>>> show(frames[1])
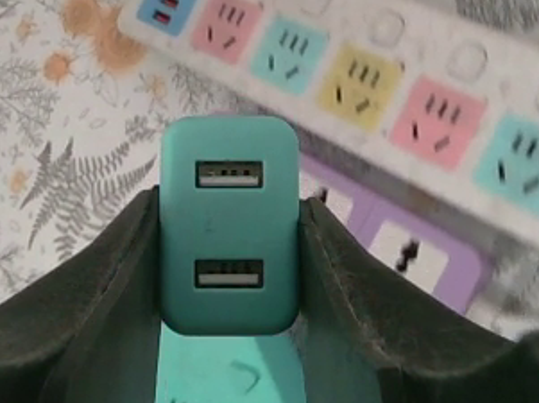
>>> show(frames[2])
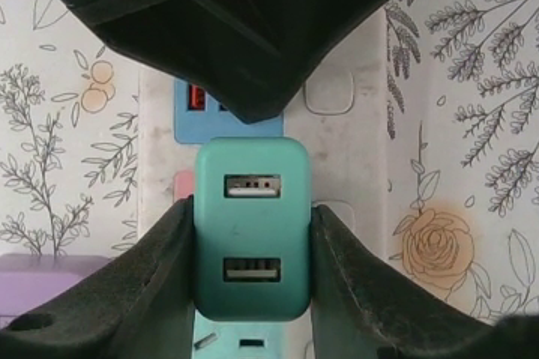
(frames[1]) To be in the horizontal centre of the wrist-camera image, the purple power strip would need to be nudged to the left.
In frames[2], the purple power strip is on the left.
